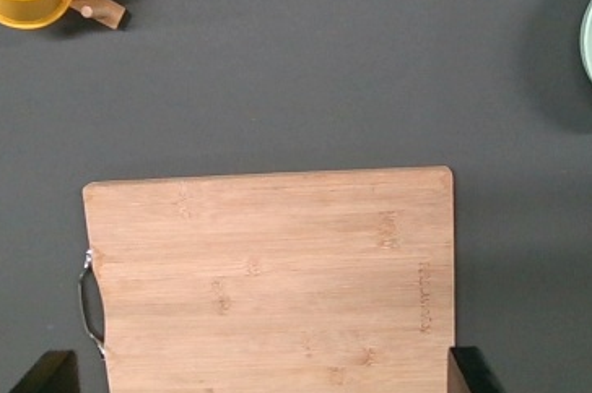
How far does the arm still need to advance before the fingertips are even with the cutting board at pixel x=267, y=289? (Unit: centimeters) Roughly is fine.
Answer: Roughly 41 centimeters.
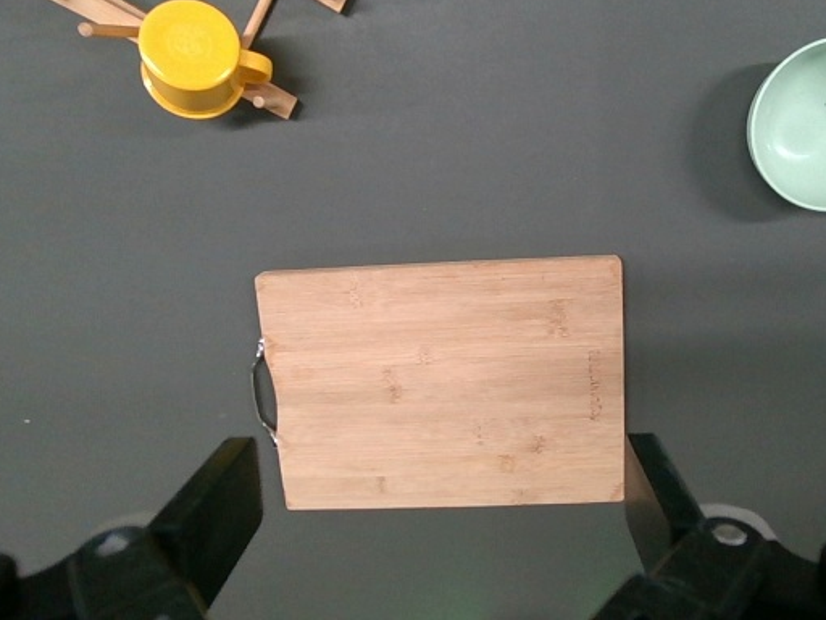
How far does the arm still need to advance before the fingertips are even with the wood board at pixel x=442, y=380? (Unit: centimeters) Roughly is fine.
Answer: Roughly 41 centimeters.
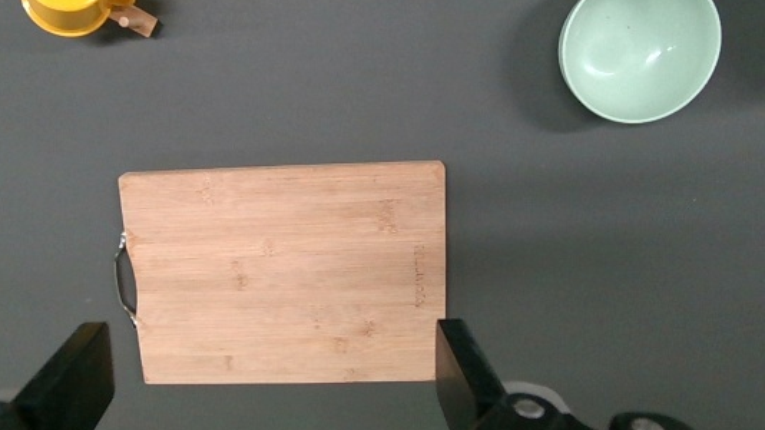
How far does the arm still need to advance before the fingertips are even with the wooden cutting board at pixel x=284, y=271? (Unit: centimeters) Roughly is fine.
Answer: Roughly 41 centimeters.
